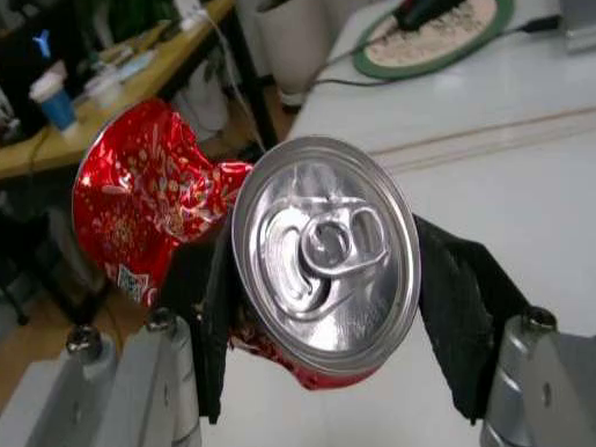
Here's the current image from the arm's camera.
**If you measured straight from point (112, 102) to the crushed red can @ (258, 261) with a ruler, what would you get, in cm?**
roughly 121.0 cm

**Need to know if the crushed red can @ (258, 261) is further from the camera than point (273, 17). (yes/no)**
No.

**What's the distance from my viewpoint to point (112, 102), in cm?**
I'd estimate 113.7 cm.

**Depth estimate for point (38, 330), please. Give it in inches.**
Approximately 72.0 in.

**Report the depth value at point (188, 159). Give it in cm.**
Close to 14.1 cm.

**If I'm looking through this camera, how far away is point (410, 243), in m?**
Point (410, 243) sits about 0.114 m away.

